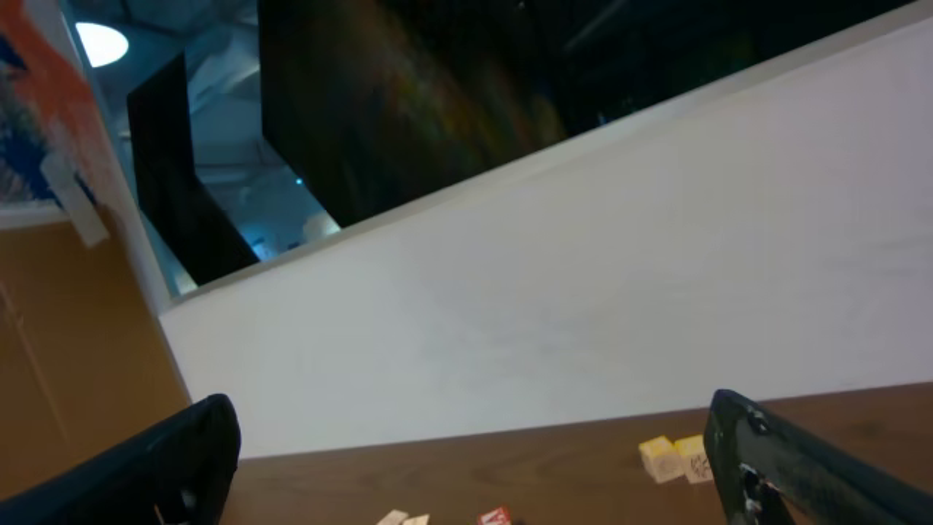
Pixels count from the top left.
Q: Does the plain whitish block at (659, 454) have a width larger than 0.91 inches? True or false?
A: True.
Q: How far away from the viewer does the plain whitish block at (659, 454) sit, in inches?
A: 18.5
